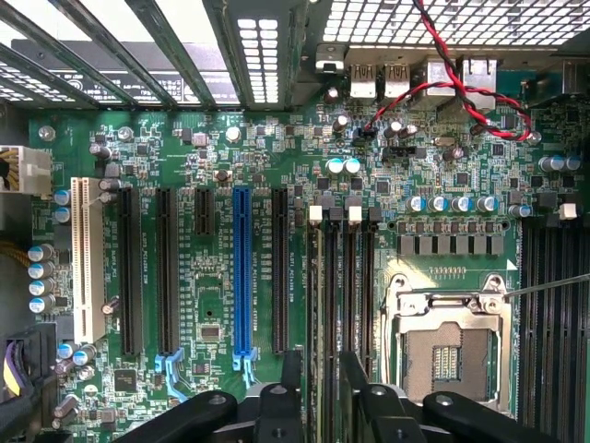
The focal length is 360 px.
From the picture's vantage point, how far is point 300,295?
8.06 inches

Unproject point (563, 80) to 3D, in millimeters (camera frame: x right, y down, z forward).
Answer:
(136, -73, 181)

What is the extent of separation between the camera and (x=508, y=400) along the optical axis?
0.689 ft

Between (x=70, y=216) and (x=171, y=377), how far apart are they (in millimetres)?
101

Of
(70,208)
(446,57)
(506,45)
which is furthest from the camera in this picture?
(70,208)

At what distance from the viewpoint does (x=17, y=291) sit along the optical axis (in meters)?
0.19

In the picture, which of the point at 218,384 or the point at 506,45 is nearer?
the point at 506,45

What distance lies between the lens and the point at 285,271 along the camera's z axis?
0.662 feet

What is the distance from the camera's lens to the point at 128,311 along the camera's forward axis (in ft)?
0.64

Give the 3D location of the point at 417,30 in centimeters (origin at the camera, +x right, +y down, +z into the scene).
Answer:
(5.2, -8.3, 15.3)

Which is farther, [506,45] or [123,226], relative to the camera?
[123,226]

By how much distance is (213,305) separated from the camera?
20.3 cm

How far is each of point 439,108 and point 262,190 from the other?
0.11 m

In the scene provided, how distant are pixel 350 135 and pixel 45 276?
0.599 ft

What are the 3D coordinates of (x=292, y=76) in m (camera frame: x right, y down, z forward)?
(-0.001, -0.063, 0.154)

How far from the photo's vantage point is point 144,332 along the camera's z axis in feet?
0.66

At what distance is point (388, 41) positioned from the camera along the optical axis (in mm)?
162

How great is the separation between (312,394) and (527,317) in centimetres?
13.1

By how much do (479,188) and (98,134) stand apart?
0.21m

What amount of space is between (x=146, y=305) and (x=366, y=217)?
5.20 inches

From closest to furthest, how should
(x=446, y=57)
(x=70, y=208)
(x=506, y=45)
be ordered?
(x=446, y=57)
(x=506, y=45)
(x=70, y=208)

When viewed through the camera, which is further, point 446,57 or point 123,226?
point 123,226

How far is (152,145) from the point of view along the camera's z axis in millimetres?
198
